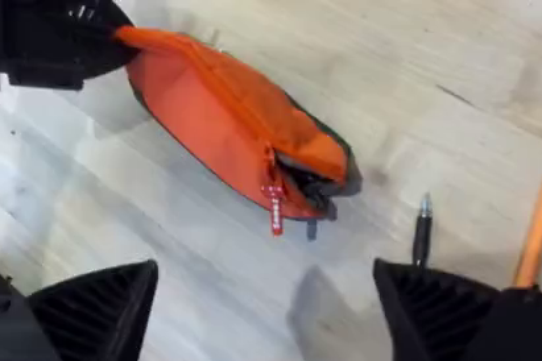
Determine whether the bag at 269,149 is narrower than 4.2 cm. No.
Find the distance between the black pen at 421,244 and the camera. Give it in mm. 368 mm.
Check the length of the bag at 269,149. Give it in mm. 206 mm.
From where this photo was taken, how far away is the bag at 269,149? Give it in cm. 32.6 cm.
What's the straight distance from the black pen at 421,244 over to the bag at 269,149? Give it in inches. 5.5 in.
